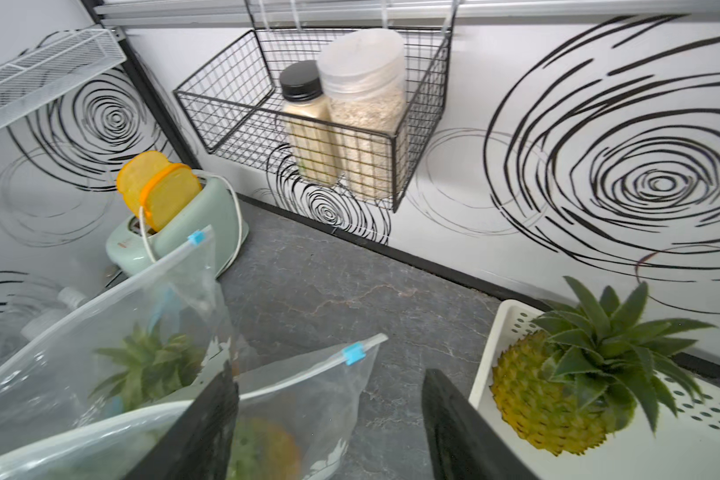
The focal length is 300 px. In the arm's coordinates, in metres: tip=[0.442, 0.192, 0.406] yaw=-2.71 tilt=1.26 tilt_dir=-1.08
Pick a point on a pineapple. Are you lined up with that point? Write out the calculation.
Pineapple: at (575, 375)
Spot straight below the gripper: below the image
Gap right in the image ≈ 0.173 m
Gap up in the image ≈ 0.060 m
Image right, in the arm's axes = (cos(yaw), sin(yaw)) = (cos(-2.71), sin(-2.71)) = (-0.908, -0.418)
Image up, in the arm's axes = (-sin(yaw), cos(yaw)) = (0.418, -0.908)
Move = gap right × image right + gap up × image up = 0.173 × (-0.908, -0.418) + 0.060 × (0.418, -0.908) = (-0.132, -0.127) m
Goal = tip + move = (0.442, 0.192) + (-0.132, -0.127) = (0.310, 0.065) m
Length of the move = √((-0.132)² + (-0.127)²) = 0.183 m
Lined up (within 0.02 m)? 0.183 ≥ 0.02, so no
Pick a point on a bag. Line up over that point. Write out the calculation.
Bag: at (148, 336)
Spot straight below the gripper: below the image
Gap right in the image ≈ -0.226 m
Gap up in the image ≈ 0.104 m
Image right, in the arm's axes = (cos(yaw), sin(yaw)) = (cos(-2.71), sin(-2.71)) = (-0.908, -0.418)
Image up, in the arm's axes = (-sin(yaw), cos(yaw)) = (0.418, -0.908)
Move = gap right × image right + gap up × image up = -0.226 × (-0.908, -0.418) + 0.104 × (0.418, -0.908) = (0.249, 0.000) m
Goal = tip + move = (0.442, 0.192) + (0.249, 0.000) = (0.691, 0.192) m
Length of the move = √(0.249² + 0.000²) = 0.249 m
Already lined up (within 0.02 m)? 0.249 ≥ 0.02, so no
